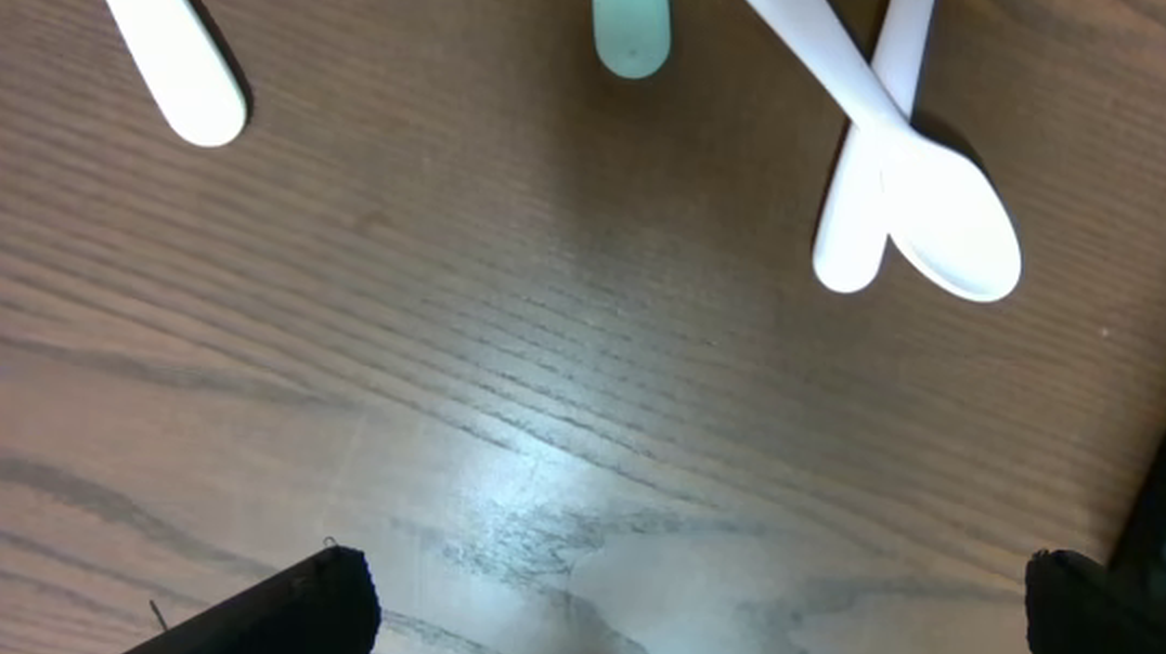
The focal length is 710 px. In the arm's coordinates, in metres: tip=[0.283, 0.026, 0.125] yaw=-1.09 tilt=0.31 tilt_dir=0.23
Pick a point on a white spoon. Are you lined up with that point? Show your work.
White spoon: at (950, 228)
Going straight down, the gripper lands at: (654, 378)
Offset right in the picture ≈ 0.090 m
Offset up in the picture ≈ 0.050 m
Picture right, in the arm's axes = (cos(yaw), sin(yaw)) = (cos(-1.09), sin(-1.09)) = (0.462, -0.887)
Picture up, in the arm's axes = (-sin(yaw), cos(yaw)) = (0.887, 0.462)
Move = offset right × picture right + offset up × picture up = 0.090 × (0.462, -0.887) + 0.050 × (0.887, 0.462) = (0.086, -0.057) m
Goal = tip + move = (0.283, 0.026) + (0.086, -0.057) = (0.369, -0.031) m
Distance to move = √(0.086² + (-0.057)²) = 0.103 m
Lined up (within 0.02 m)? 0.103 ≥ 0.02, so no
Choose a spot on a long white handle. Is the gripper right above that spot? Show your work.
Long white handle: at (178, 59)
Going straight down, the gripper lands at: (654, 378)
Offset right in the picture ≈ -0.137 m
Offset up in the picture ≈ 0.095 m
Picture right, in the arm's axes = (cos(yaw), sin(yaw)) = (cos(-1.09), sin(-1.09)) = (0.462, -0.887)
Picture up, in the arm's axes = (-sin(yaw), cos(yaw)) = (0.887, 0.462)
Move = offset right × picture right + offset up × picture up = -0.137 × (0.462, -0.887) + 0.095 × (0.887, 0.462) = (0.021, 0.165) m
Goal = tip + move = (0.283, 0.026) + (0.021, 0.165) = (0.304, 0.191) m
Distance to move = √(0.021² + 0.165²) = 0.166 m
Lined up (within 0.02 m)? 0.166 ≥ 0.02, so no
